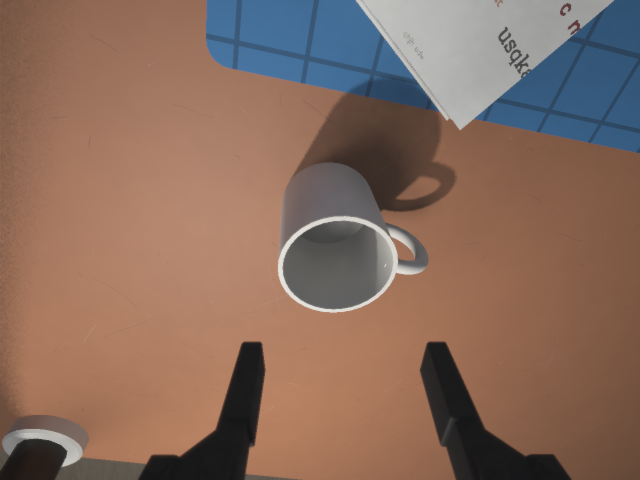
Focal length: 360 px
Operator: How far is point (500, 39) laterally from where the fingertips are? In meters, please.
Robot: Centering the tool tip on point (500, 39) calls for a sideways translation of 0.103 m to the right.
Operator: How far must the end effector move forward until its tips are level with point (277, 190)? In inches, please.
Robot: Measured along the approach axis, the fingertips are short of point (277, 190) by 7.1 in.
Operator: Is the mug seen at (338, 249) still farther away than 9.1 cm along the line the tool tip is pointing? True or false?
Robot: true
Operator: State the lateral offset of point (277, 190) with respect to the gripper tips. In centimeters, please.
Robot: The off-center distance of point (277, 190) from the gripper centerline is 4.3 cm to the left.
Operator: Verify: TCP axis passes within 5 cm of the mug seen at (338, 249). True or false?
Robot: false
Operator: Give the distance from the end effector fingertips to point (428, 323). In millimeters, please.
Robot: Distance from the claw tips to point (428, 323) is estimated at 284 mm.
